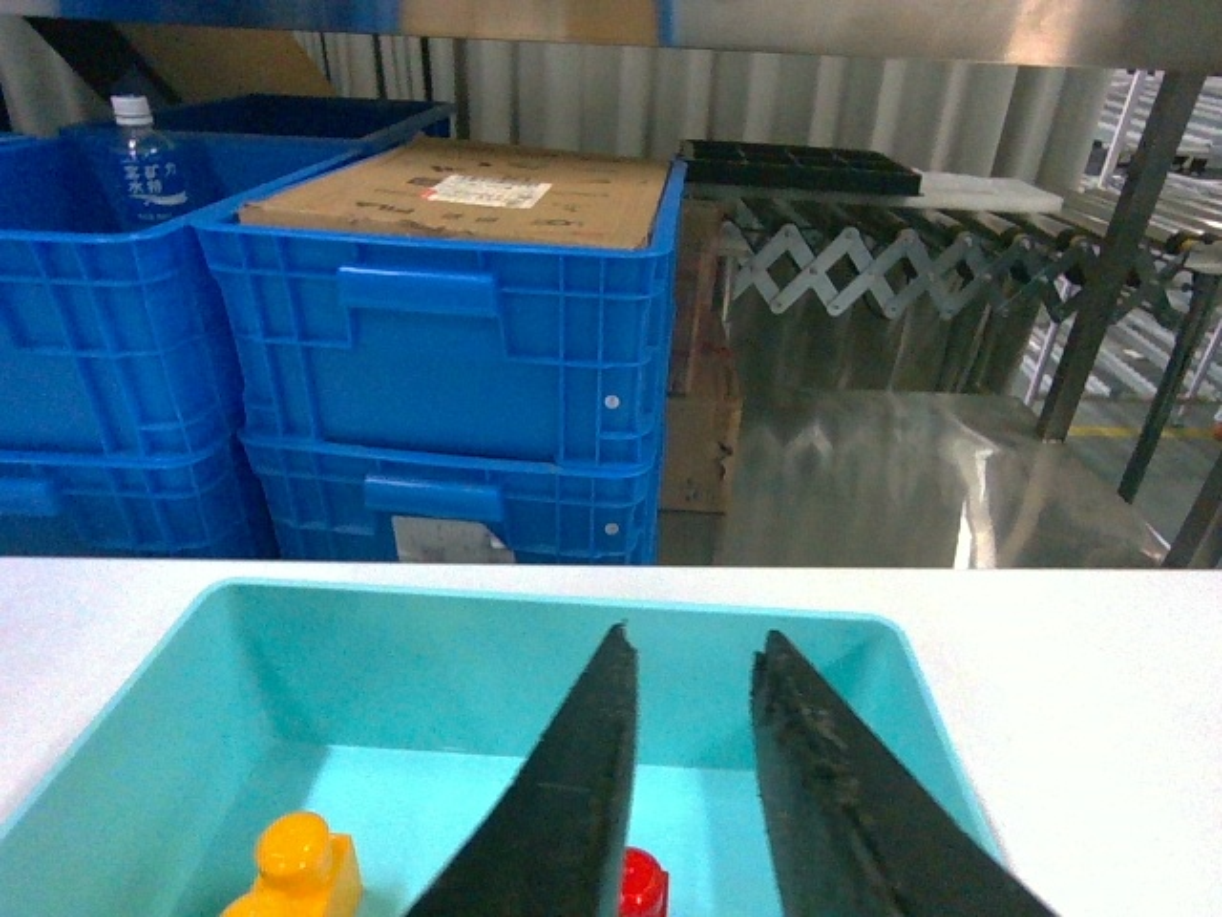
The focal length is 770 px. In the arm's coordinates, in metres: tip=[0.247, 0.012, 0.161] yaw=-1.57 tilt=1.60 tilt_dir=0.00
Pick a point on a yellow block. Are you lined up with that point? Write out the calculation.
Yellow block: at (298, 872)
Where the gripper would land if lowered vertically: below the image
Error right in the image ≈ -0.122 m
Error up in the image ≈ 0.093 m
Image right, in the arm's axes = (cos(yaw), sin(yaw)) = (cos(-1.57), sin(-1.57)) = (0.001, -1.000)
Image up, in the arm's axes = (-sin(yaw), cos(yaw)) = (1.000, 0.001)
Move = error right × image right + error up × image up = -0.122 × (0.001, -1.000) + 0.093 × (1.000, 0.001) = (0.093, 0.122) m
Goal = tip + move = (0.247, 0.012) + (0.093, 0.122) = (0.340, 0.134) m
Distance to move = √(0.093² + 0.122²) = 0.153 m
Lined up (within 0.02 m)? 0.153 ≥ 0.02, so no
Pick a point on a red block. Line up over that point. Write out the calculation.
Red block: at (642, 881)
Where the gripper would land if lowered vertically: below the image
Error right in the image ≈ 0.001 m
Error up in the image ≈ 0.086 m
Image right, in the arm's axes = (cos(yaw), sin(yaw)) = (cos(-1.57), sin(-1.57)) = (0.001, -1.000)
Image up, in the arm's axes = (-sin(yaw), cos(yaw)) = (1.000, 0.001)
Move = error right × image right + error up × image up = 0.001 × (0.001, -1.000) + 0.086 × (1.000, 0.001) = (0.086, -0.001) m
Goal = tip + move = (0.247, 0.012) + (0.086, -0.001) = (0.333, 0.011) m
Distance to move = √(0.086² + (-0.001)²) = 0.086 m
Lined up before the move (within 0.02 m)? 0.086 ≥ 0.02, so no
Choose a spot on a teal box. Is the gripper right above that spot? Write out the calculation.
Teal box: at (174, 669)
Where the gripper would land if lowered vertically: below the image
Error right in the image ≈ -0.192 m
Error up in the image ≈ 0.159 m
Image right, in the arm's axes = (cos(yaw), sin(yaw)) = (cos(-1.57), sin(-1.57)) = (0.001, -1.000)
Image up, in the arm's axes = (-sin(yaw), cos(yaw)) = (1.000, 0.001)
Move = error right × image right + error up × image up = -0.192 × (0.001, -1.000) + 0.159 × (1.000, 0.001) = (0.159, 0.192) m
Goal = tip + move = (0.247, 0.012) + (0.159, 0.192) = (0.406, 0.204) m
Distance to move = √(0.159² + 0.192²) = 0.249 m
Lined up (within 0.02 m)? 0.249 ≥ 0.02, so no
